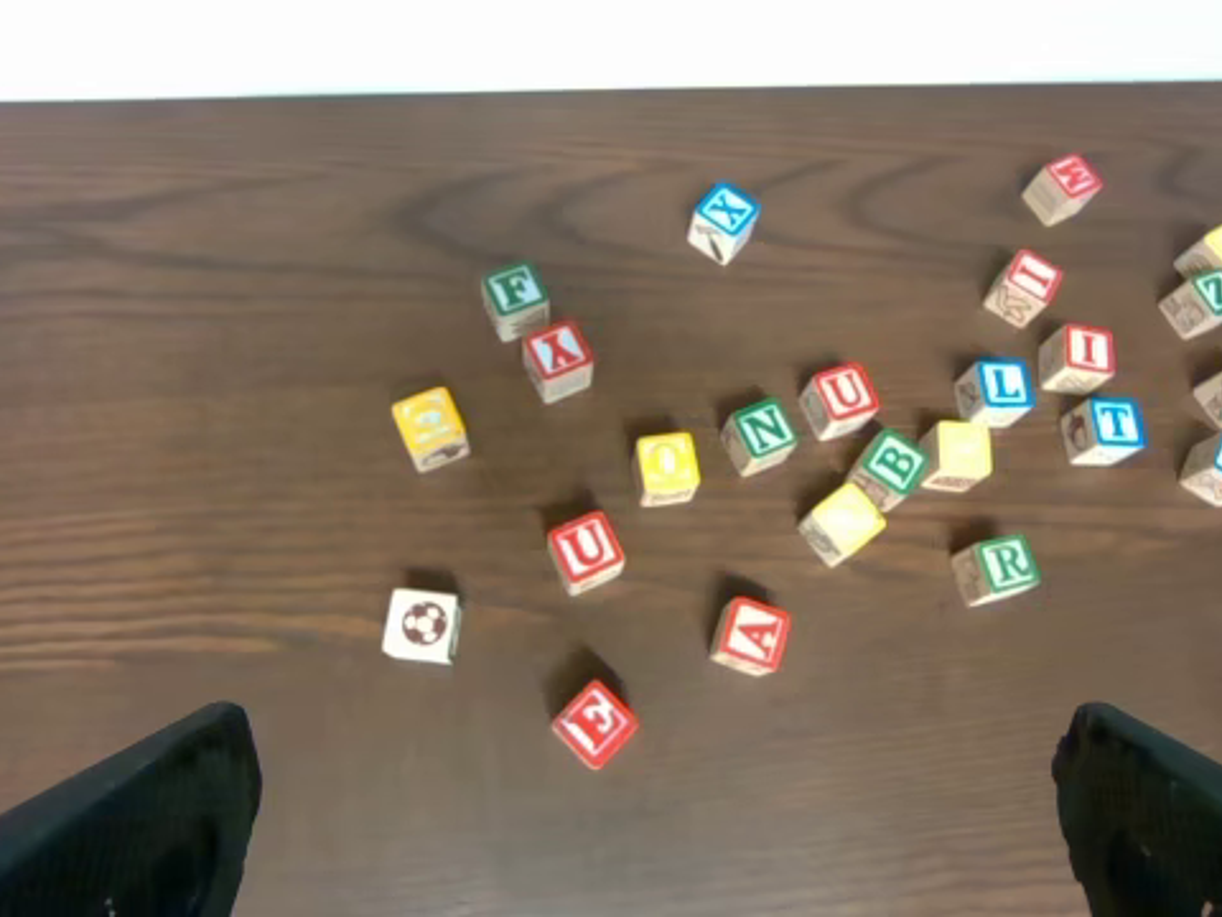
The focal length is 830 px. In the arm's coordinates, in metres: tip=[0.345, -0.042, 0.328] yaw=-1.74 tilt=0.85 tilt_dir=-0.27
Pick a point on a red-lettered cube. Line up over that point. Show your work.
Red-lettered cube: pixel (596, 724)
Going straight down, the gripper lands at: (561, 784)
Error right in the image ≈ 0.015 m
Error up in the image ≈ 0.026 m
Image right, in the arm's axes = (cos(yaw), sin(yaw)) = (cos(-1.74), sin(-1.74)) = (-0.168, -0.986)
Image up, in the arm's axes = (-sin(yaw), cos(yaw)) = (0.986, -0.168)
Move = error right × image right + error up × image up = 0.015 × (-0.168, -0.986) + 0.026 × (0.986, -0.168) = (0.023, -0.019) m
New position = tip + move = (0.345, -0.042) + (0.023, -0.019) = (0.368, -0.061) m
Length of the move = √(0.023² + (-0.019)²) = 0.030 m
Lined up before moving (within 0.02 m)? 0.030 ≥ 0.02, so no
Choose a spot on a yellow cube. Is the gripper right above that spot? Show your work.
Yellow cube: pixel (663, 457)
Going straight down, the gripper lands at: (561, 784)
Error right in the image ≈ 0.045 m
Error up in the image ≈ 0.161 m
Image right, in the arm's axes = (cos(yaw), sin(yaw)) = (cos(-1.74), sin(-1.74)) = (-0.168, -0.986)
Image up, in the arm's axes = (-sin(yaw), cos(yaw)) = (0.986, -0.168)
Move = error right × image right + error up × image up = 0.045 × (-0.168, -0.986) + 0.161 × (0.986, -0.168) = (0.151, -0.071) m
New position = tip + move = (0.345, -0.042) + (0.151, -0.071) = (0.496, -0.113) m
Length of the move = √(0.151² + (-0.071)²) = 0.167 m
Lined up (within 0.02 m)? 0.167 ≥ 0.02, so no
